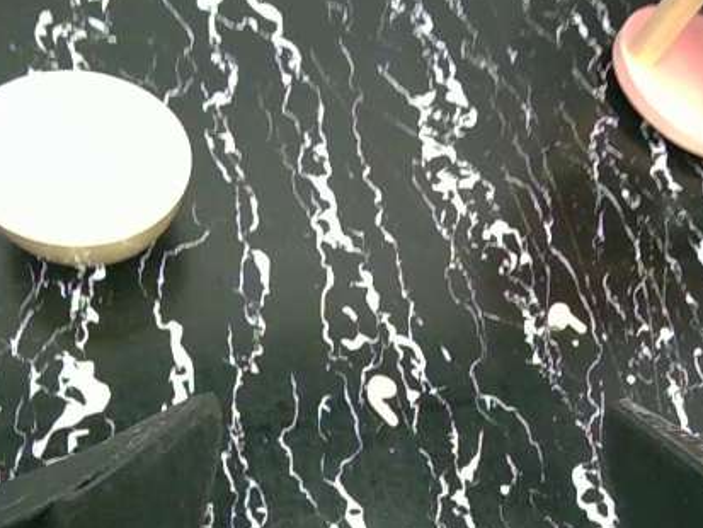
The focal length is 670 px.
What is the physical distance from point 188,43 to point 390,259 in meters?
0.23

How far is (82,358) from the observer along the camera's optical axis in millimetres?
387

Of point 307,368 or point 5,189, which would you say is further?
point 307,368

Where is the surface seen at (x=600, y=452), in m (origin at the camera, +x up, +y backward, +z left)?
(-0.127, -0.426, -0.168)

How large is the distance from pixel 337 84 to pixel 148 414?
29.5 centimetres

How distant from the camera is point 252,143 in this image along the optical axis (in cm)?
48.9

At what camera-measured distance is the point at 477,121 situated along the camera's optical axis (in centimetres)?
55.4

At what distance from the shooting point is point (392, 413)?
0.41 m

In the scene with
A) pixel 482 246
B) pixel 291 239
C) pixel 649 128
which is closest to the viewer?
pixel 291 239

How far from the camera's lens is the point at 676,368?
47.4 centimetres

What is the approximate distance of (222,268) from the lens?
434mm

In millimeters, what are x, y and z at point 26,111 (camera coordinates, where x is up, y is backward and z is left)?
(83, -392, 178)

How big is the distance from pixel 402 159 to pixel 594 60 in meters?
0.25

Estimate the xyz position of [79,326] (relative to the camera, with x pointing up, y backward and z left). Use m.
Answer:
(-0.036, -0.396, 0.156)

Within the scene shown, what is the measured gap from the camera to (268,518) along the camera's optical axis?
362 mm

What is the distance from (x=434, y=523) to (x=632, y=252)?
0.920 ft

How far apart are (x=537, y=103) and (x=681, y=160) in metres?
0.15

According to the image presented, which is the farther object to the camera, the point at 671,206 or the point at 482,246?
the point at 671,206

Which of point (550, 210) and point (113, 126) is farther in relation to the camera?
point (550, 210)

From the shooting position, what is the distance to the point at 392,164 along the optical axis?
51.0 centimetres

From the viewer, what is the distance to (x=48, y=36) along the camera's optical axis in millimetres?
496

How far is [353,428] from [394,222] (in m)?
0.16

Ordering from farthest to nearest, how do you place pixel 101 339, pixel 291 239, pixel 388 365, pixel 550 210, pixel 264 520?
pixel 550 210 > pixel 291 239 > pixel 388 365 > pixel 101 339 > pixel 264 520
